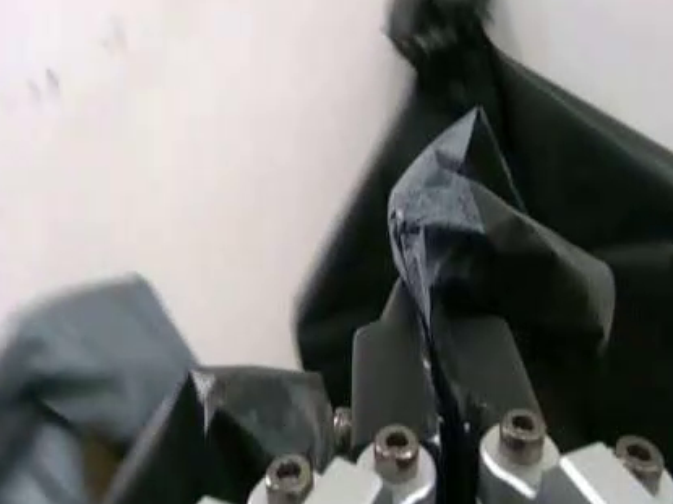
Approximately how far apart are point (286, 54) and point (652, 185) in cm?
29.6

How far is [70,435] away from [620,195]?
0.998 ft

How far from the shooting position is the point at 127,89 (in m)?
0.55

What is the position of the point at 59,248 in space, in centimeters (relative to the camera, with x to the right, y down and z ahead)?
(-30.7, -0.2, 60.3)

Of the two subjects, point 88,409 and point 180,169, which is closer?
point 88,409

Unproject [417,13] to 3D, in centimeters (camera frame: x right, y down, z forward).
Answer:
(5.6, -12.3, 37.1)

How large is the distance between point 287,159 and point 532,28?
21.2 cm

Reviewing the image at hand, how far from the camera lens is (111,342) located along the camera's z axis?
0.21 meters

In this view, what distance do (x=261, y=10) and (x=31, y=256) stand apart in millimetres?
360

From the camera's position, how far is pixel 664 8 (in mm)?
337

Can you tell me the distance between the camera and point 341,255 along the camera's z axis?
16.16 inches

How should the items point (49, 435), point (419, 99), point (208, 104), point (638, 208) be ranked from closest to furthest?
point (49, 435)
point (638, 208)
point (419, 99)
point (208, 104)

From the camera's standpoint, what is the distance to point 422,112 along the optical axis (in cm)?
39.6

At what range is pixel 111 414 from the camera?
20.4 centimetres

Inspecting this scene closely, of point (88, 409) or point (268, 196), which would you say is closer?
point (88, 409)

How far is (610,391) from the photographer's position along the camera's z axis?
322 millimetres

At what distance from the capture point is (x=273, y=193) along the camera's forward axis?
0.48 meters
